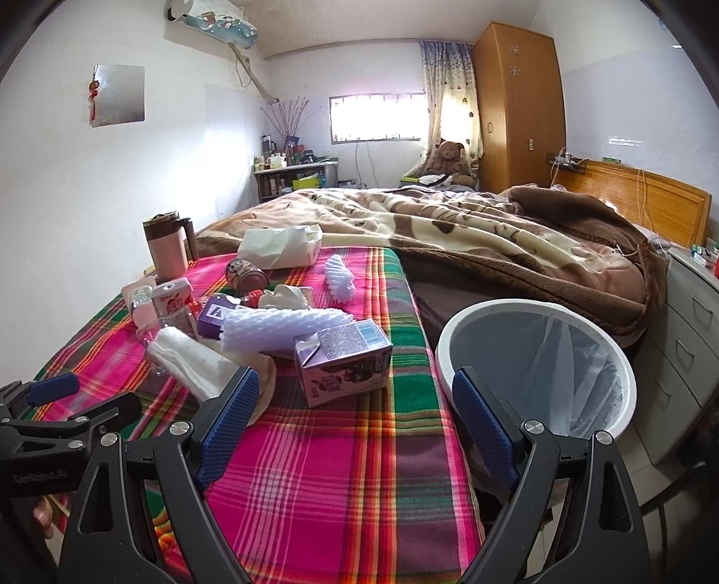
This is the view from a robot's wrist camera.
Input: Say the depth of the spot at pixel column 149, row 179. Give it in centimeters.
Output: 114.6
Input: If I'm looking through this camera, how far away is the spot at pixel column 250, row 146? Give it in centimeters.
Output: 214.6
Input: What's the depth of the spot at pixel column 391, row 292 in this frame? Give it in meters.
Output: 0.370
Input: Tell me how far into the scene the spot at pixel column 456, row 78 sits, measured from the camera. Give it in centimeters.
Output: 184.9
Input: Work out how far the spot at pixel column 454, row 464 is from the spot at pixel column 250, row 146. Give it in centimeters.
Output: 269.2
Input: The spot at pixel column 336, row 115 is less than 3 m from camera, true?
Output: Yes
